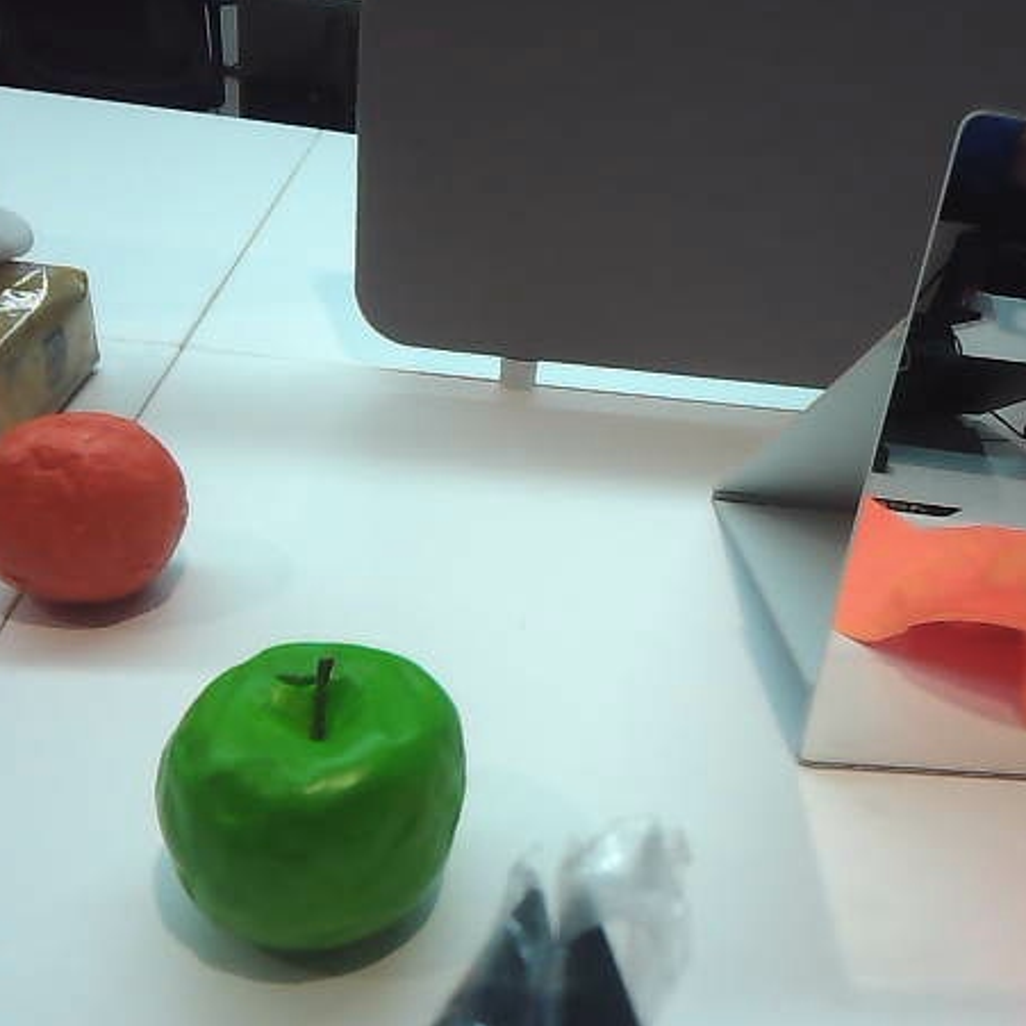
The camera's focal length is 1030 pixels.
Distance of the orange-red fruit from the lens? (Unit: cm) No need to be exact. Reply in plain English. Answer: In this image, the depth of the orange-red fruit is roughly 37cm.
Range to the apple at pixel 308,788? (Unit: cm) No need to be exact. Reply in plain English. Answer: The range from the camera to the apple at pixel 308,788 is 25cm.
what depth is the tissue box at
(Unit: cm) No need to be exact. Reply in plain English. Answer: The distance between the lens and the tissue box is 46cm.
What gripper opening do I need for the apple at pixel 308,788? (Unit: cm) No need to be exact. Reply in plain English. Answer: Edge to edge, the apple at pixel 308,788 spans 8cm.
